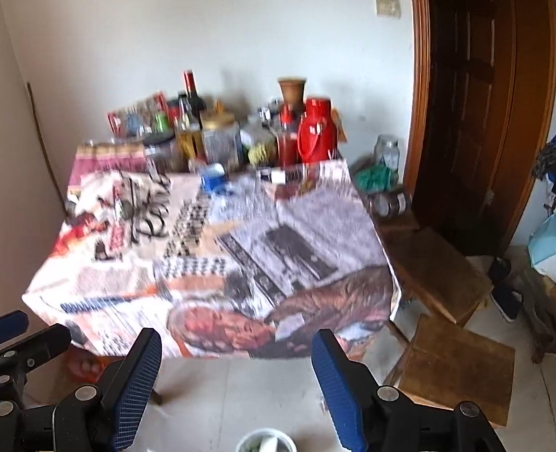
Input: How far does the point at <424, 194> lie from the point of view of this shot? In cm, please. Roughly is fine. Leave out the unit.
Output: 198
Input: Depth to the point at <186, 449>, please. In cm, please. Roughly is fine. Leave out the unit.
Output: 80
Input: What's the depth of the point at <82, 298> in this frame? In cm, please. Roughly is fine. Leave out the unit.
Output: 47
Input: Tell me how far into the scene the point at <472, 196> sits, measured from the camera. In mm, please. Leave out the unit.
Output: 1671
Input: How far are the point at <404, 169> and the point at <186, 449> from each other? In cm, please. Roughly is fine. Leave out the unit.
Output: 139
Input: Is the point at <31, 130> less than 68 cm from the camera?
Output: Nope
